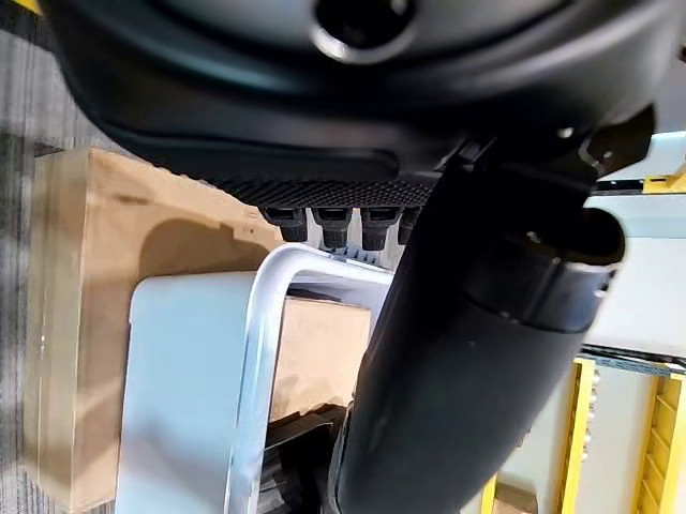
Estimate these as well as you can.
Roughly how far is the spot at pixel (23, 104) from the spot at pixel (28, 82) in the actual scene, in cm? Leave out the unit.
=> 3
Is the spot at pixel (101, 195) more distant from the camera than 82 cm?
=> no
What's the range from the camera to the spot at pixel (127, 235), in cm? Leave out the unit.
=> 45
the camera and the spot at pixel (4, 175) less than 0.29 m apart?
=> no
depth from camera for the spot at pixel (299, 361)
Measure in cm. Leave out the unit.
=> 45
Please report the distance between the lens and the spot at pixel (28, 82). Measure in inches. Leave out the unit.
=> 18
